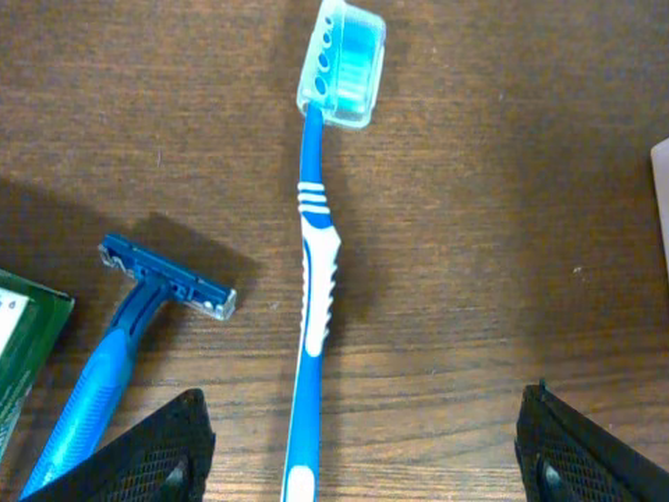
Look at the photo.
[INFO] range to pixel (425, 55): 152 mm
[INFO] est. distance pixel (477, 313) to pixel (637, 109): 90 mm
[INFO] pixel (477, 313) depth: 140 mm
